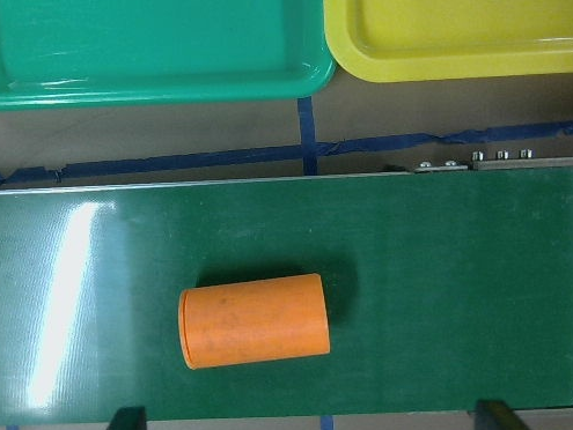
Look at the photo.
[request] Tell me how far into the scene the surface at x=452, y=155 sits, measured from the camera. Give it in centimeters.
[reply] 38.5 centimeters, roughly.
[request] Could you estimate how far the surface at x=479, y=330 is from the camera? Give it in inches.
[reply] The depth is 13.1 inches.
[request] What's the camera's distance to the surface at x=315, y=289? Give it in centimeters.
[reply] I'd estimate 30.8 centimeters.
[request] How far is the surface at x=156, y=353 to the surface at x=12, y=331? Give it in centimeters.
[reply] Best guess: 9.1 centimeters.
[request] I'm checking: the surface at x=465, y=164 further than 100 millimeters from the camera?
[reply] Yes.
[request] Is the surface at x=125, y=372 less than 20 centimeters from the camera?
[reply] No.
